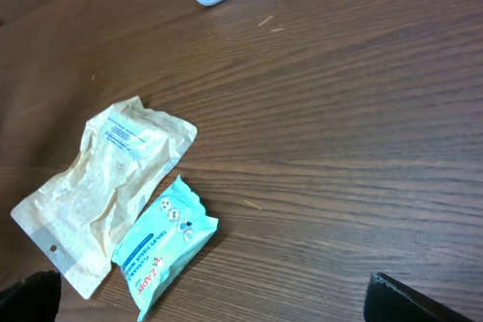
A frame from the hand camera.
Looking at the gripper, is the white printed packet at column 75, row 217 off to its left or its right? Relative to my fingers, the white printed packet at column 75, row 217 is on my left.
Compared with the jaws, is the bag at column 170, row 232 on the left or the right? Aligning the TCP with the bag at column 170, row 232 requires a shift to the left.
How far forward is the white printed packet at column 75, row 217, measured from the fingertips along where the gripper points? Along where the gripper points, the separation between its tips and the white printed packet at column 75, row 217 is 10.0 inches.
Project the fingertip-to-bag at column 170, row 232 vector onto the approach axis: how long is it? In the pointing direction, the distance still to close between the jaws and the bag at column 170, row 232 is 6.9 inches.
